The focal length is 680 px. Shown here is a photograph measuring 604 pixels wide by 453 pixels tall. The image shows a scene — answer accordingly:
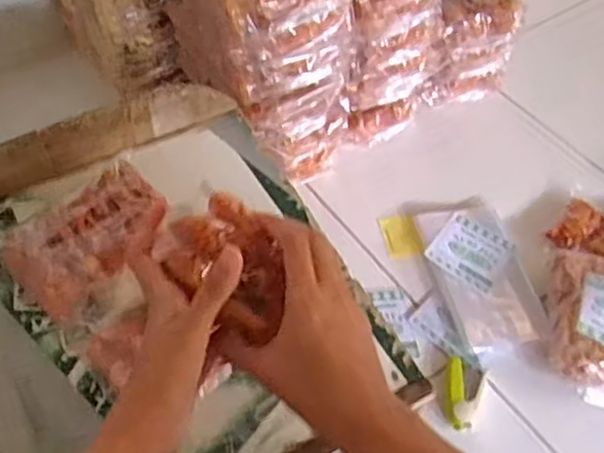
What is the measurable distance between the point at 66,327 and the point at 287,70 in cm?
39.2

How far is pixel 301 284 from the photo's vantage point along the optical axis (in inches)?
15.76

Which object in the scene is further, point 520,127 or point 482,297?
point 520,127

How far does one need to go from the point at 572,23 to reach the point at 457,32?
725 millimetres

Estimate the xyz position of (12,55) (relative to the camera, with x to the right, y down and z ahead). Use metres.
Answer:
(-0.463, -0.272, 1.028)

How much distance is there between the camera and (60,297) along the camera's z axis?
61.7 centimetres

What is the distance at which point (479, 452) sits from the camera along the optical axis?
0.795 m

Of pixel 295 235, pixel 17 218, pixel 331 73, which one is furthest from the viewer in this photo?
pixel 331 73

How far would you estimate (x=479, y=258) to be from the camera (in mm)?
939

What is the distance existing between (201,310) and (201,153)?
16.53 inches

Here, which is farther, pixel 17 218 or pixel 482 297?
pixel 482 297

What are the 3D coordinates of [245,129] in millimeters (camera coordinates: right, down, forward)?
(-68, -116, 802)

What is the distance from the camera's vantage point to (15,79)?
104.7cm

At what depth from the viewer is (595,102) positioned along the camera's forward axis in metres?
1.634

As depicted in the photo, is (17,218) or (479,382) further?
(479,382)

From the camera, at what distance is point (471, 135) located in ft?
3.652

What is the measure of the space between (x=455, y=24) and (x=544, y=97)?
0.819 metres

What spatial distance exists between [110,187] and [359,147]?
463mm

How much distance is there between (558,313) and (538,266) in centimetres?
8.3

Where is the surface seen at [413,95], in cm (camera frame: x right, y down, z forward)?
(17.2, -20.3, 104.8)

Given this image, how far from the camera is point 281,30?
70.7 centimetres

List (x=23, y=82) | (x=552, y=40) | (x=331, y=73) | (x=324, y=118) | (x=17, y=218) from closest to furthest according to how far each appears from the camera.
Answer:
1. (x=17, y=218)
2. (x=331, y=73)
3. (x=324, y=118)
4. (x=23, y=82)
5. (x=552, y=40)

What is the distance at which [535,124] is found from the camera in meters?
1.126
